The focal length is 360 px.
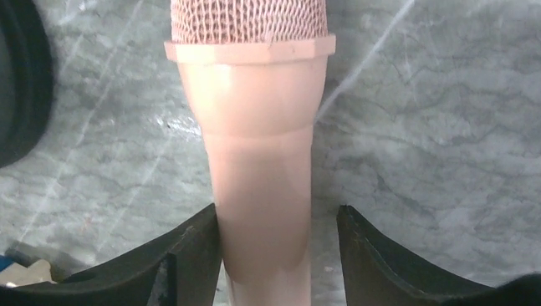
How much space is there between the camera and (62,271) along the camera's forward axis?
0.197m

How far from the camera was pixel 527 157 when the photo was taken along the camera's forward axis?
0.418ft

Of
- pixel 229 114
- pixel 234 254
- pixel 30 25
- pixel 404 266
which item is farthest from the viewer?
pixel 30 25

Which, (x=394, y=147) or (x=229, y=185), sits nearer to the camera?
(x=229, y=185)

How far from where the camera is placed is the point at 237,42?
9.0cm

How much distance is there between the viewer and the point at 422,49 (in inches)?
4.91

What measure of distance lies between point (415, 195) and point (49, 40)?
0.163 meters

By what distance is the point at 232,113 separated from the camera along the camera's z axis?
9.9 centimetres

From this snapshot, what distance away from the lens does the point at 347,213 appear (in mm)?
123

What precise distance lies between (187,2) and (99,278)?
6.7cm

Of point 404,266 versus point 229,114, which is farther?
point 229,114

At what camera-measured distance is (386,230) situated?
0.488 feet

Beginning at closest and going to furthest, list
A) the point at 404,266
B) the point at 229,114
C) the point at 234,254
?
the point at 404,266 < the point at 229,114 < the point at 234,254

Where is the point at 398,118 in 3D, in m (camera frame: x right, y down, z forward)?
(0.048, -0.013, 0.134)

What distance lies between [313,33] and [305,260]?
77mm

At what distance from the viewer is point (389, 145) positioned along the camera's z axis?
13.8cm

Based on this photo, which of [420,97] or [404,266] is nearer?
[404,266]

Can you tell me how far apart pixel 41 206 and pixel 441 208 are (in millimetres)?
188

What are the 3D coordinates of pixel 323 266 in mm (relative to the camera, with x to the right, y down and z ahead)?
(24, 51, 161)

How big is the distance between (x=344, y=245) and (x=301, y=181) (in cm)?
2.5

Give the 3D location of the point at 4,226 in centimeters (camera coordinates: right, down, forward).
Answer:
(-13.9, 3.9, 19.6)

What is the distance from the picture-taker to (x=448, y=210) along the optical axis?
14.0 centimetres

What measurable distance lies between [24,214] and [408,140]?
0.189 m
